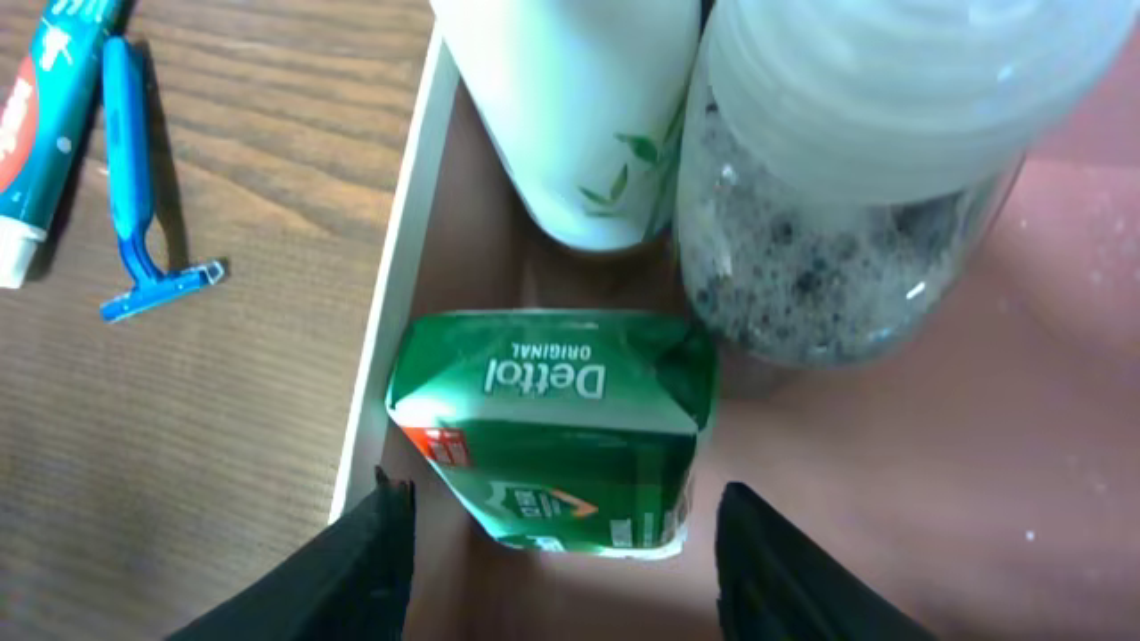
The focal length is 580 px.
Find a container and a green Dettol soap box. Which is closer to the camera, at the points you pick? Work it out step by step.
Container: at (873, 107), depth ≈ 6.0 cm
Green Dettol soap box: at (553, 401), depth ≈ 8.4 cm
Compare the depths: 6.0 < 8.4
Closer to the camera: container
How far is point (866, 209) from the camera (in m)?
0.072
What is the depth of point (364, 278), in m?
0.200
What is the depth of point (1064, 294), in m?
0.165
